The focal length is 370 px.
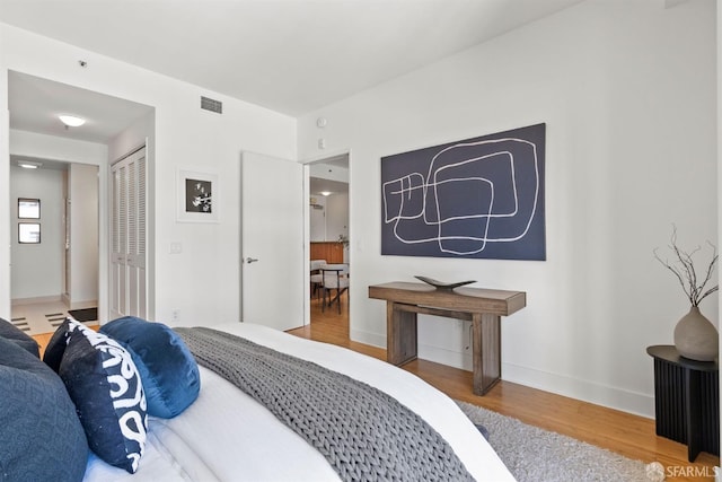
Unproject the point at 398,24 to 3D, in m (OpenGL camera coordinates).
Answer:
(0.28, 1.60, -2.70)

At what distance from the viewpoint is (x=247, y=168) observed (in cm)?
407

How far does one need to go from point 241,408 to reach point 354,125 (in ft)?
11.0

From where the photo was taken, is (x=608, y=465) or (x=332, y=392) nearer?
(x=332, y=392)

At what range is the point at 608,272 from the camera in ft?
7.84

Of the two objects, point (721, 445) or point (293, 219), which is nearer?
point (721, 445)

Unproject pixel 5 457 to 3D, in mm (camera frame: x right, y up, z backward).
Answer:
(-583, -355, -599)

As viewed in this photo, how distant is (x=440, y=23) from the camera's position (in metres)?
2.69

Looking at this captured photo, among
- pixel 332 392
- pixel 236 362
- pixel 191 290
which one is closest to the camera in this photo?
pixel 332 392

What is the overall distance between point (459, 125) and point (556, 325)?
1.75m

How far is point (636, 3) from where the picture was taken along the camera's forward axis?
226 centimetres

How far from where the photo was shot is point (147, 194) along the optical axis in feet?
11.9

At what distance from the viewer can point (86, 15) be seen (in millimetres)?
2566

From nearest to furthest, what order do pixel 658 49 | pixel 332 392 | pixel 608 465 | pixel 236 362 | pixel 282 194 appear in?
pixel 332 392 → pixel 236 362 → pixel 608 465 → pixel 658 49 → pixel 282 194

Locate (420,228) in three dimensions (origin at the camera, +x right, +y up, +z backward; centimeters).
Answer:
(54, 11, -336)

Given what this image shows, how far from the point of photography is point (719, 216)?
4.96 ft

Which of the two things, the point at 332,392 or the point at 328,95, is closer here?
the point at 332,392

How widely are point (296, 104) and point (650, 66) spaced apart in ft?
10.6

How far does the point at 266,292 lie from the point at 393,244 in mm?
1632

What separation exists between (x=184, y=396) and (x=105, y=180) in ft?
16.0

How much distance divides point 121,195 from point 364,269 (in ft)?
9.99

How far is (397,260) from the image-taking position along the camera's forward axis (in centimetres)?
356

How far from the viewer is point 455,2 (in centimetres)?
246
